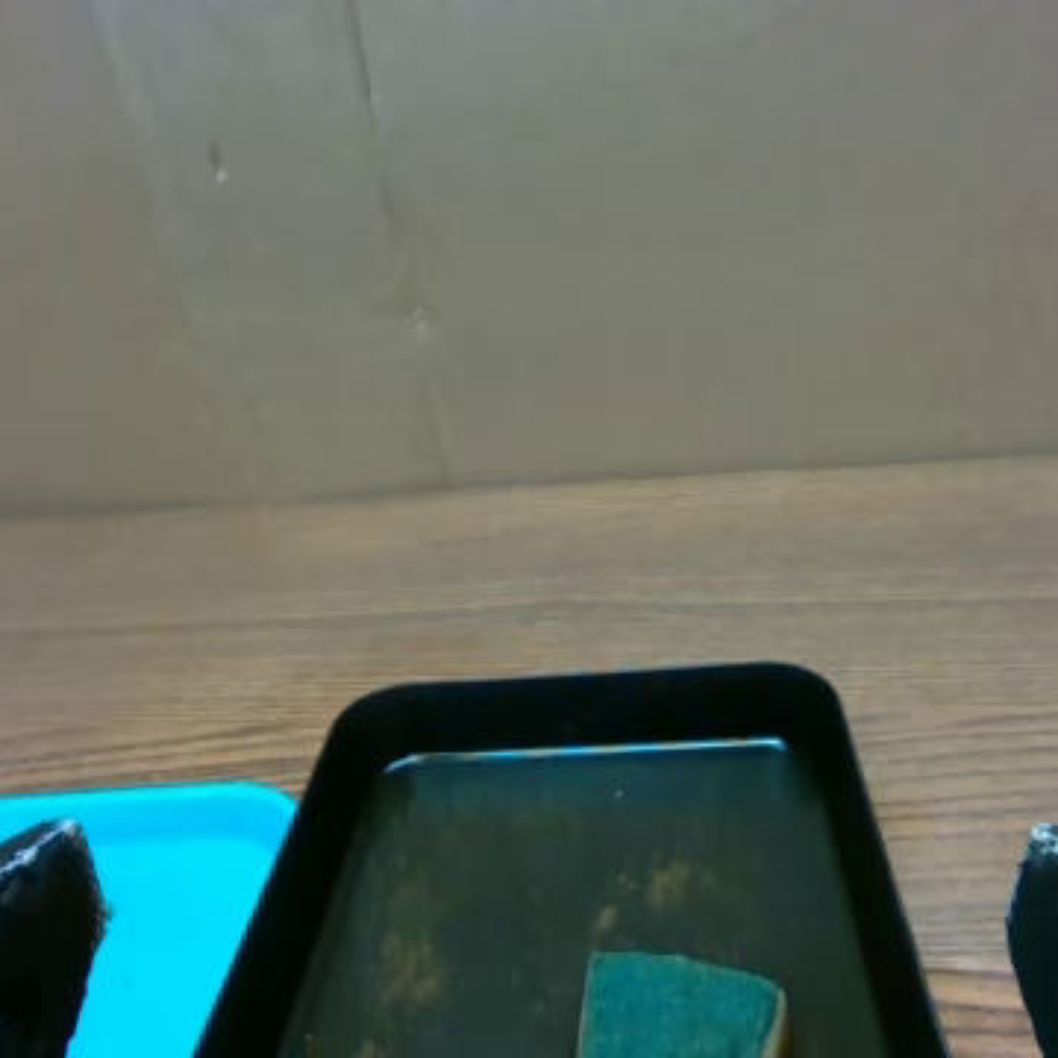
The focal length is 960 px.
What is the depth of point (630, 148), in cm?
54.0
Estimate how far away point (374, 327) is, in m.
0.609
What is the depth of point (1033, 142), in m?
0.513
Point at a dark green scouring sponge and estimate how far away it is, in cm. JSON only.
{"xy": [671, 1009], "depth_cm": 24.8}
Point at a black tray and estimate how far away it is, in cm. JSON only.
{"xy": [548, 821], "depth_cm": 35.3}
